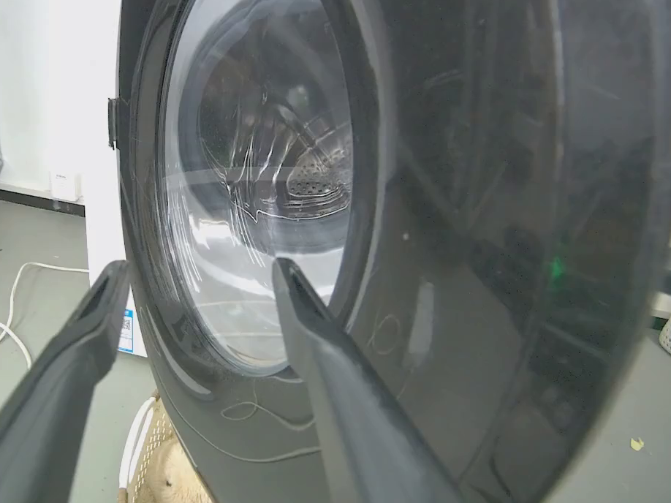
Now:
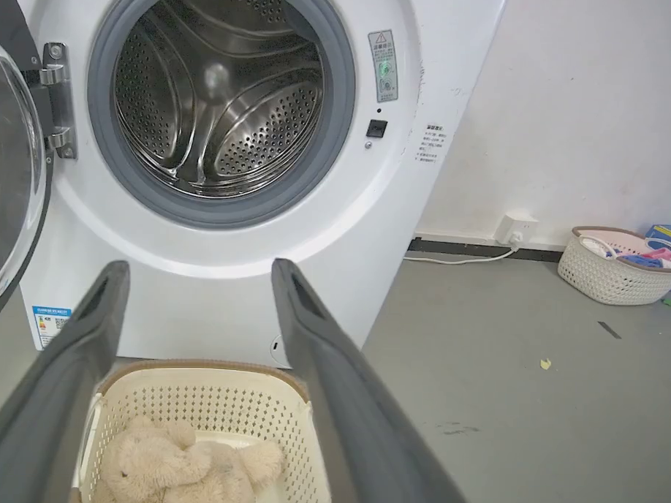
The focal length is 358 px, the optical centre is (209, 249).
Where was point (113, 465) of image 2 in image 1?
[158, 472]
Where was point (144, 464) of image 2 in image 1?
[189, 477]
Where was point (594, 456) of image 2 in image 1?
out of view
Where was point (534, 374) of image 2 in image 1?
[617, 449]
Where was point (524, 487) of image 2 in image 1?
out of view
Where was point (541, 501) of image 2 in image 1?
out of view
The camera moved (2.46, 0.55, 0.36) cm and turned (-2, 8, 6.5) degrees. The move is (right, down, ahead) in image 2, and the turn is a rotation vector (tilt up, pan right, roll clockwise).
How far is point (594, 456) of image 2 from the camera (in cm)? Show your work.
Same point in image 1: out of view, so can't triangulate
Depth by eye ~ 59.0 cm
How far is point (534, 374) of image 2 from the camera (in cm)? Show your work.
Same point in image 1: (617, 449)
Lens distortion: too large to triangulate
Depth by eye ~ 75.0 cm
